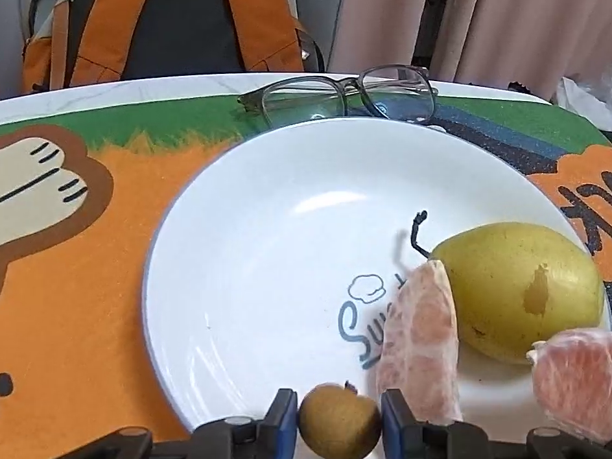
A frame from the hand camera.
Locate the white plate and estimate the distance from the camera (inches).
(248, 244), 8.8 inches

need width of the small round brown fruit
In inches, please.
1.1

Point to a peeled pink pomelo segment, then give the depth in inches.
(421, 338), 7.1 inches

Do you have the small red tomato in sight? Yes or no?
no

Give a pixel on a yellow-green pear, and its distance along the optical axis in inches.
(521, 287), 6.8 inches

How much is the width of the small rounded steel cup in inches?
not in this picture

